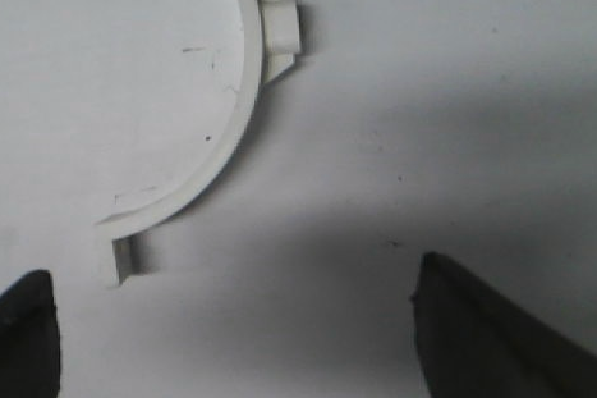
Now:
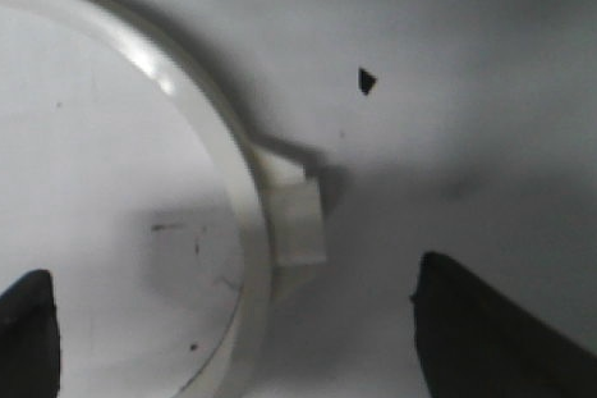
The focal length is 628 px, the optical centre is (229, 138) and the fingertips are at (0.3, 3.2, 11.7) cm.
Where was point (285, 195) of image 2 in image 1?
[273, 5]
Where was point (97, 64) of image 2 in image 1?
out of view
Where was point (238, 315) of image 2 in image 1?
[238, 106]
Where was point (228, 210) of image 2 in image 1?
[236, 35]
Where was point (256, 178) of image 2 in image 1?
out of view
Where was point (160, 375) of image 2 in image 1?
[183, 160]
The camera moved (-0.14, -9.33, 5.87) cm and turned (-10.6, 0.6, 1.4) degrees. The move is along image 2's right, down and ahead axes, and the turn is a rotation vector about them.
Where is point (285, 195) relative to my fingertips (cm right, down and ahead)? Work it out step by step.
In image 1: (273, 5)
Lens distortion: small
With the camera's turn undone = (273, 5) rotated by (10.6, -0.6, -1.4) degrees = (264, -124)
Parallax in y = -124 - 195 = -319 px
Pixels from centre = -124 - 138 = -262 px
Depth = (focal length · move down - pixels from centre · move ahead) / parallax = (628 · (-9.33) - (-262) · 5.87) / (-319) = (-5859.24 - (-1537.94)) / (-319) = -4321.3 / (-319) = 13.5 cm
Right of the camera = (x - centre x) · depth / focal length = (285 - 229) · 13.5 / 628 = 1.2 cm
Down from the camera = (y - centre y) · depth / focal length = (195 - 138) · 13.5 / 628 = 1.2 cm
Offset = (right, down, depth) - fingertips = (1.2, 1.2, 13.5) - (0.3, 3.2, 11.7) = (0.9, -2.0, 1.8) cm
Between the fingers? no
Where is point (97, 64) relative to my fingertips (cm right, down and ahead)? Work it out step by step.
In image 1: out of view, so can't triangulate
Estimated depth ≈ 14.8 cm
Right of the camera = (x - centre x) · depth / focal length = (97 - 229) · 14.8 / 628 = -3.1 cm
Down from the camera = (y - centre y) · depth / focal length = (64 - 138) · 14.8 / 628 = -1.7 cm
Offset = (right, down, depth) - fingertips = (-3.1, -1.7, 14.8) - (0.3, 3.2, 11.7) = (-3.4, -4.9, 3.1) cm
Between the fingers? no
